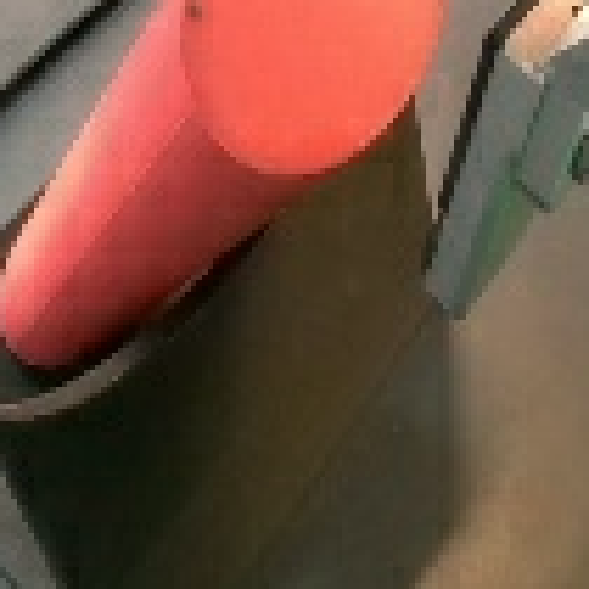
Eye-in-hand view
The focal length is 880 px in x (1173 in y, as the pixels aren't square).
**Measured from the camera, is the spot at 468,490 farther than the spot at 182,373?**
Yes.

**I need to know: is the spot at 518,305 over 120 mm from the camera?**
Yes.

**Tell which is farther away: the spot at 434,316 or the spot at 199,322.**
The spot at 434,316.

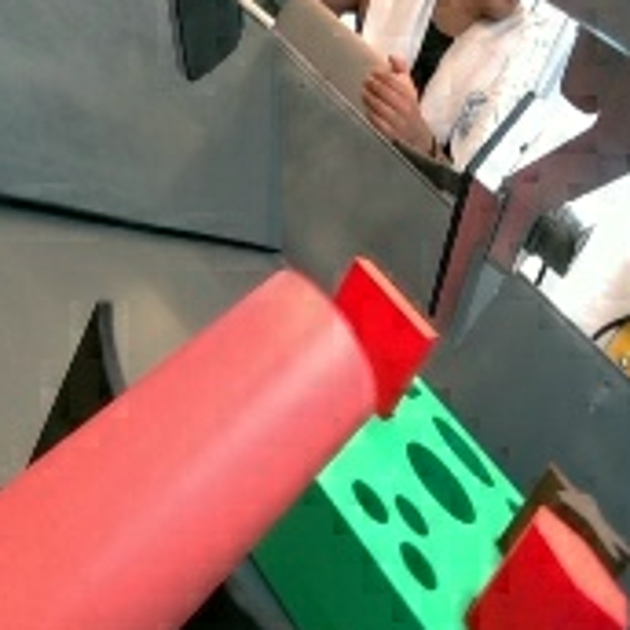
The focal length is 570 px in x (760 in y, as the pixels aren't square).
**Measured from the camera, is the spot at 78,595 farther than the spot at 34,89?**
No.

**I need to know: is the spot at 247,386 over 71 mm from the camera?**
Yes.

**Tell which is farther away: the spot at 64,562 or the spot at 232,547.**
The spot at 232,547.

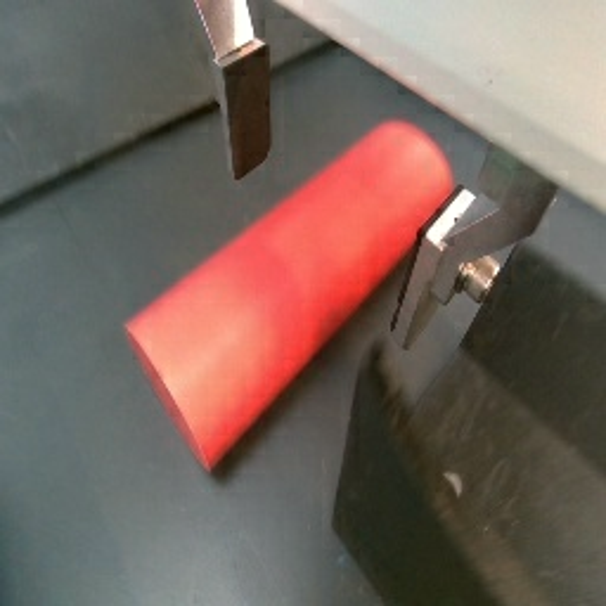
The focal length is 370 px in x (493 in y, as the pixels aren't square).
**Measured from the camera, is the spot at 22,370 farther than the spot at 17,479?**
Yes.

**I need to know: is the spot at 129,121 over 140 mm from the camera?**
Yes.

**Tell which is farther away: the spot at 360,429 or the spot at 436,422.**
The spot at 436,422.

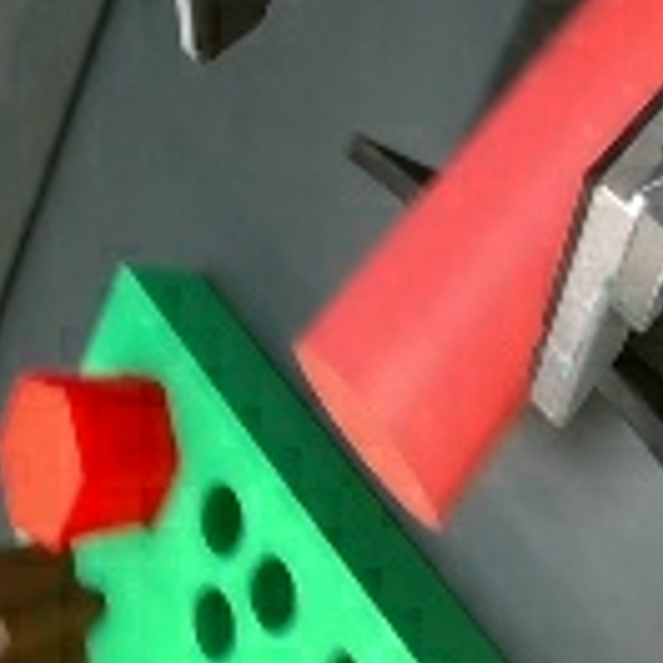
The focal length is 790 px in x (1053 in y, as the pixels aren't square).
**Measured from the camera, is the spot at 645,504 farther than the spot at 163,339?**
No.

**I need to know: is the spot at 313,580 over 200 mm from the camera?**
Yes.

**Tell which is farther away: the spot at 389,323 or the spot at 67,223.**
The spot at 67,223.

